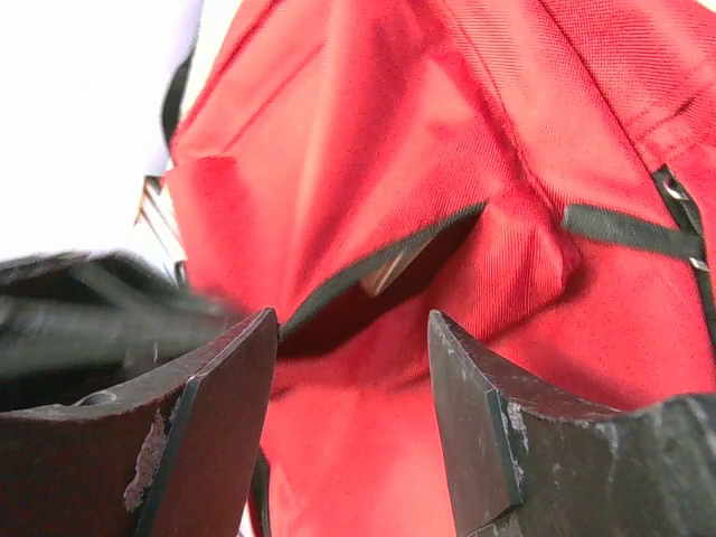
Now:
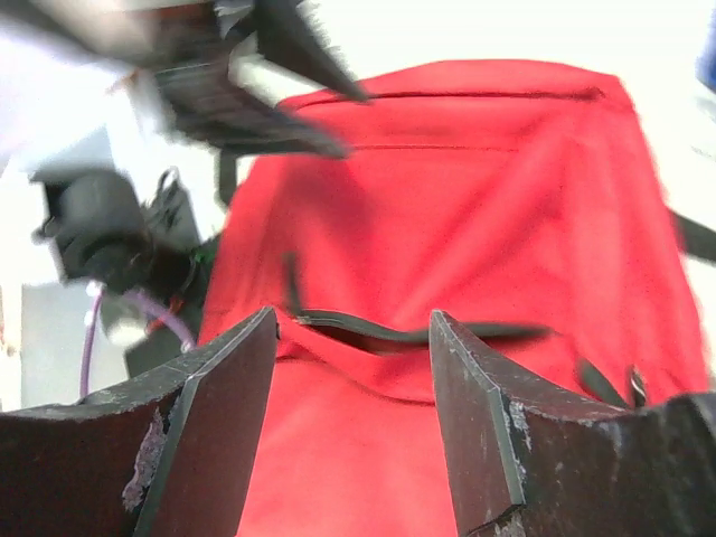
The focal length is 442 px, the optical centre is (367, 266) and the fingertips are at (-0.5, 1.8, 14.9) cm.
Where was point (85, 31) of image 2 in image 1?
out of view
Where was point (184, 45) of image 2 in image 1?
out of view
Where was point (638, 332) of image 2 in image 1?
[632, 114]
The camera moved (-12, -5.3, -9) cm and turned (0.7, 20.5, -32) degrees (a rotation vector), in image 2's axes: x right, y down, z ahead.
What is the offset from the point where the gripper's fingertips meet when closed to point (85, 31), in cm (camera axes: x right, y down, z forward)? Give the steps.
Same point in image 1: out of view, so can't triangulate
Estimated depth: about 18.6 cm
Right of the camera: about -12.0 cm
Down from the camera: about -10.0 cm
From the fingertips = (right, down, depth) - fingertips = (-12.0, -10.0, 18.6) - (-0.5, 1.8, 14.9) = (-11.5, -11.8, 3.7) cm
Between the fingers? no
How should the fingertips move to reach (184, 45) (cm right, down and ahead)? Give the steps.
Same point in image 1: out of view, so can't triangulate
Estimated depth: about 17.9 cm
Right of the camera: about -7.5 cm
Down from the camera: about -9.1 cm
From the fingertips = (right, down, depth) - fingertips = (-7.5, -9.1, 17.9) - (-0.5, 1.8, 14.9) = (-7.0, -10.9, 3.0) cm
Between the fingers? no
